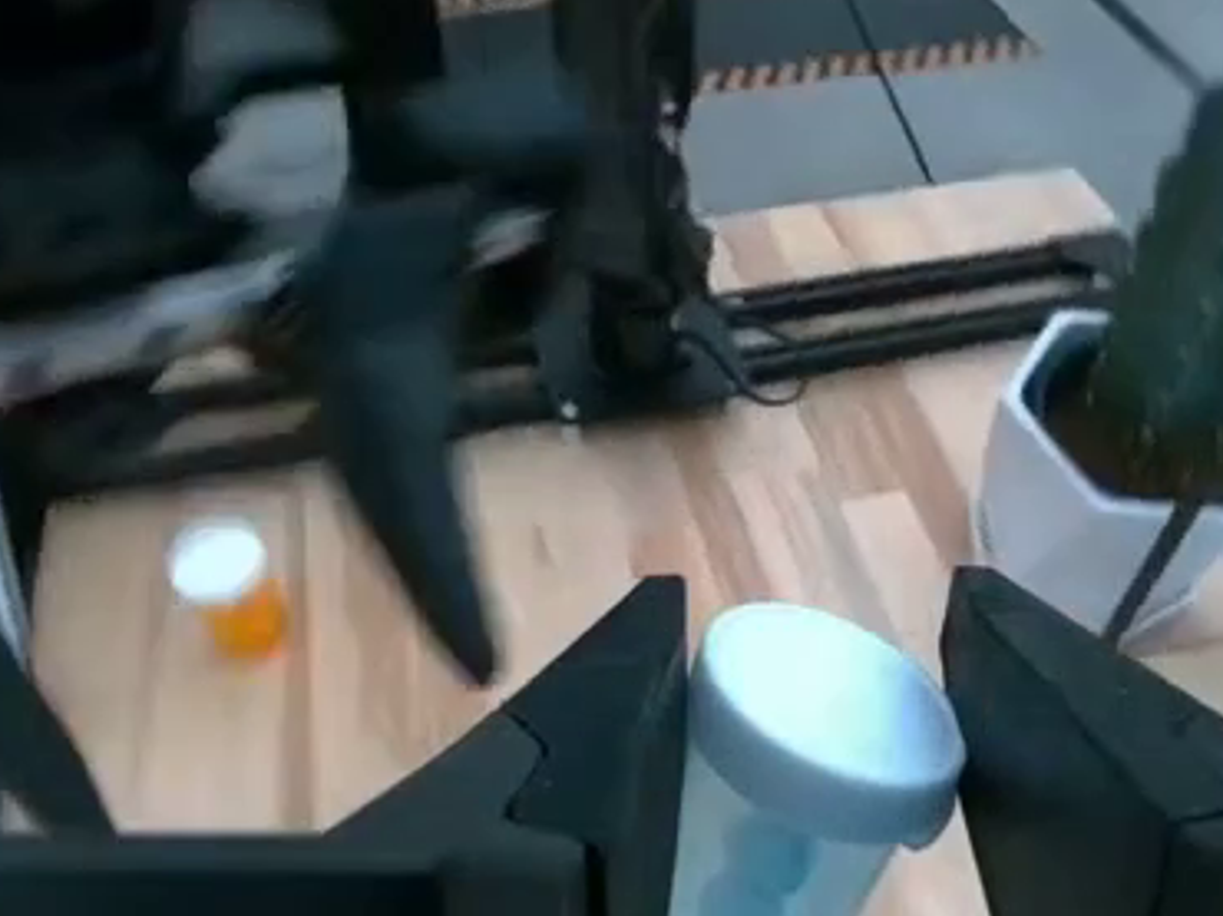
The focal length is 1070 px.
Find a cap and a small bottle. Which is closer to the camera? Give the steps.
Cap: at (828, 735), depth ≈ 9.3 cm
Small bottle: at (223, 580), depth ≈ 52.4 cm
Compare the depths: 9.3 < 52.4
Closer to the camera: cap
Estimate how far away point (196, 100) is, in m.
0.177
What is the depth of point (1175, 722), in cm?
7.2
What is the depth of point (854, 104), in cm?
260.9
